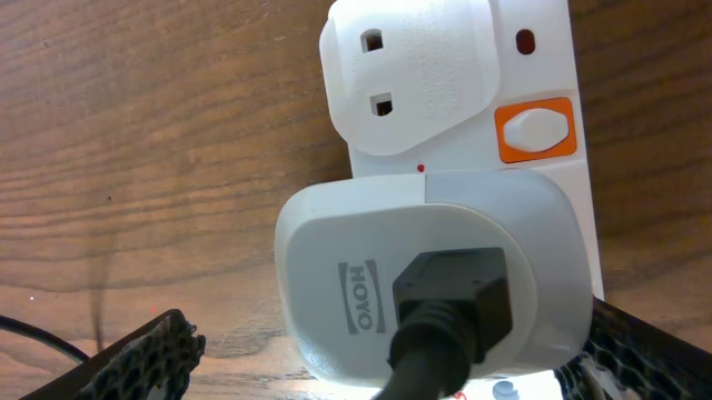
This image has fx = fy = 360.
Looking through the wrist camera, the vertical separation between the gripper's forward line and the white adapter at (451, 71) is 6.2 centimeters up.
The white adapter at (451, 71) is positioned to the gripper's right.
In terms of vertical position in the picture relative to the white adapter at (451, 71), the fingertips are further down.
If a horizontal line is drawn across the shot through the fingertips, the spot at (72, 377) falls below it.
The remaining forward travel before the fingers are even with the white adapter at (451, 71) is 2.9 centimeters.
